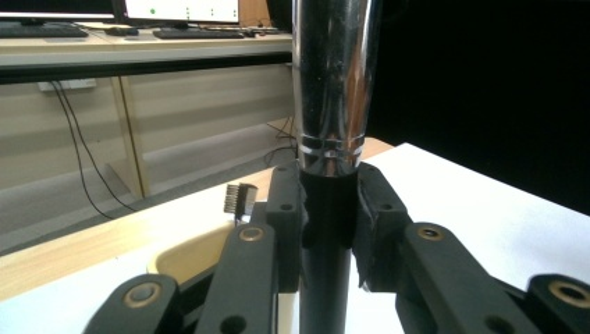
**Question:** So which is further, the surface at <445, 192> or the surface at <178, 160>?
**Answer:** the surface at <178, 160>

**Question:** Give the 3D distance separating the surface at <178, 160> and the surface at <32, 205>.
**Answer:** 67.0 cm

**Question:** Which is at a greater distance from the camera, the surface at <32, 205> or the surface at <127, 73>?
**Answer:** the surface at <32, 205>

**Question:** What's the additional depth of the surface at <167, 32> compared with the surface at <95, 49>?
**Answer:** 35.6 cm

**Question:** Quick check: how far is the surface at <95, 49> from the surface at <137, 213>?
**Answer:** 94.2 cm

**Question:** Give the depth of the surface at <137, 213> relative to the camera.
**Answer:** 43.8 cm

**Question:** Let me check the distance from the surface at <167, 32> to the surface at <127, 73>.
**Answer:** 66.9 cm

